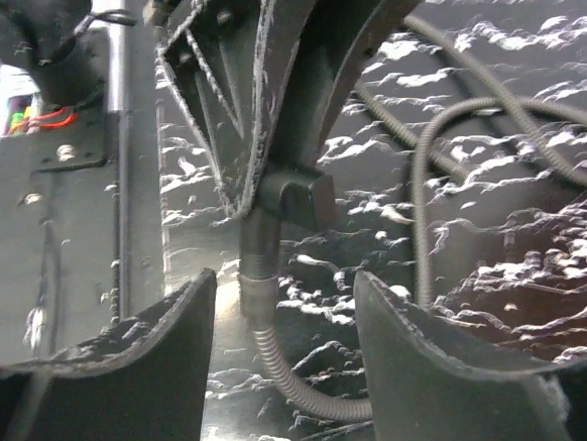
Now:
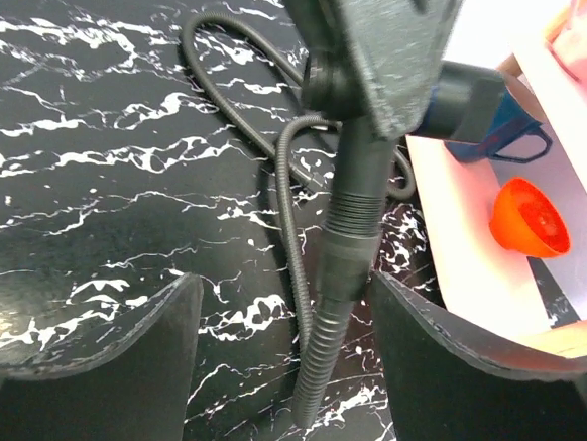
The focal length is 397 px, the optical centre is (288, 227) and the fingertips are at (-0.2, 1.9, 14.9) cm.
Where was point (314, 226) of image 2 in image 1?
[459, 219]
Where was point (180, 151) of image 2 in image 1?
[324, 151]
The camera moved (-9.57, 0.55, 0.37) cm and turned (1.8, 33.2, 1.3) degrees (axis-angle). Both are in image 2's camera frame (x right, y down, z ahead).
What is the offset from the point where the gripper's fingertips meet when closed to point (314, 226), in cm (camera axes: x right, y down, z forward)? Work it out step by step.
In image 1: (459, 219)
Lens distortion: small
Corrected for the turn = (459, 219) rotated by (-1.8, -33.2, -1.3) degrees = (219, 231)
Parallax in x = 219 − 314 = -95 px
Pixels from centre = 219 − 288 = -69 px
Depth = (focal length × move right − pixels from centre × move ahead) / parallax = (397 × (-9.57) − (-69) × 0.37) / (-95) = (-3799.29 − (-25.53)) / (-95) = -3773.76 / (-95) = 39.7 cm
Right of the camera = (x − centre x) × depth / focal length = (314 − 288) × 39.7 / 397 = 2.6 cm
Down from the camera = (y − centre y) × depth / focal length = (226 − 227) × 39.7 / 397 = -0.1 cm
From the fingertips = (right, down, depth) − fingertips = (2.6, -0.1, 39.7) − (-0.2, 1.9, 14.9) = (2.8, -2.0, 24.8) cm
Between the fingers? no
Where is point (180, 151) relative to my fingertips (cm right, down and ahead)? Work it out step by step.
In image 1: (324, 151)
Lens distortion: small
Corrected for the turn = (324, 151) rotated by (-1.8, -33.2, -1.3) degrees = (75, 157)
Parallax in x = 75 − 180 = -105 px
Pixels from centre = 75 − 288 = -213 px
Depth = (focal length × move right − pixels from centre × move ahead) / parallax = (397 × (-9.57) − (-213) × 0.37) / (-105) = (-3799.29 − (-78.81)) / (-105) = -3720.48 / (-105) = 35.4 cm
Right of the camera = (x − centre x) × depth / focal length = (180 − 288) × 35.4 / 397 = -9.6 cm
Down from the camera = (y − centre y) × depth / focal length = (151 − 227) × 35.4 / 397 = -6.8 cm
From the fingertips = (right, down, depth) − fingertips = (-9.6, -6.8, 35.4) − (-0.2, 1.9, 14.9) = (-9.4, -8.7, 20.5) cm
Between the fingers? no
